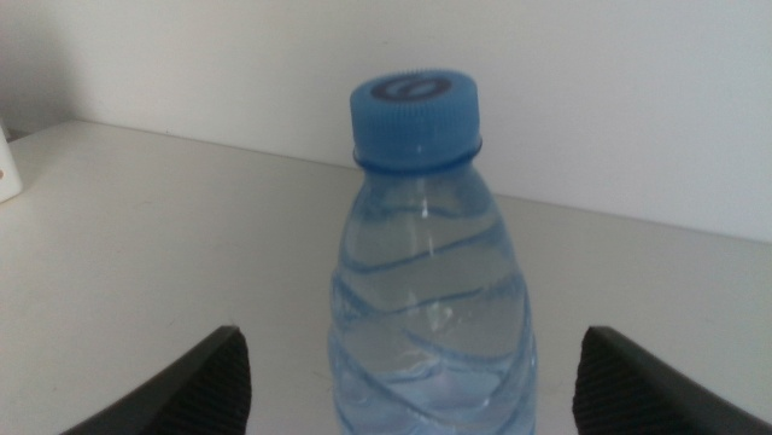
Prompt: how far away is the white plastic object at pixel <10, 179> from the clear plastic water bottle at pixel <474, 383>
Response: 455 mm

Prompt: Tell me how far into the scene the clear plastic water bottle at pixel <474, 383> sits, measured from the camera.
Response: 262 mm

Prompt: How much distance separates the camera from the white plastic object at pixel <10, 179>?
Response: 488 mm

